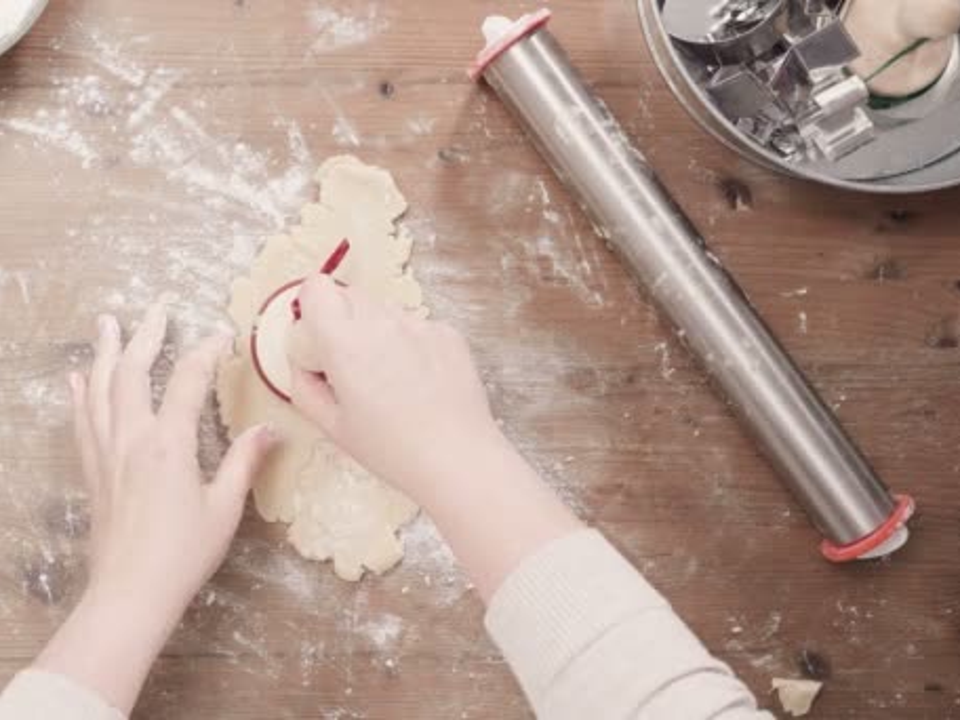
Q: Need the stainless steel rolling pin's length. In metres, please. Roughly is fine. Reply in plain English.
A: That's around 0.41 m.
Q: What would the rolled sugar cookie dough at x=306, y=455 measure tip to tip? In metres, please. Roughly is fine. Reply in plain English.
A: It's 0.25 m long.
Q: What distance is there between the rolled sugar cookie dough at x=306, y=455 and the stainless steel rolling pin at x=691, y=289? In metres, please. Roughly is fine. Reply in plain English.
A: About 0.26 m apart.
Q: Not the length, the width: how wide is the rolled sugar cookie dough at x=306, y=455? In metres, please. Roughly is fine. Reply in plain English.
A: The rolled sugar cookie dough at x=306, y=455: about 0.13 m.
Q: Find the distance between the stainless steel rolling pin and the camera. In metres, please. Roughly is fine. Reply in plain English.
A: It's 0.89 m away.
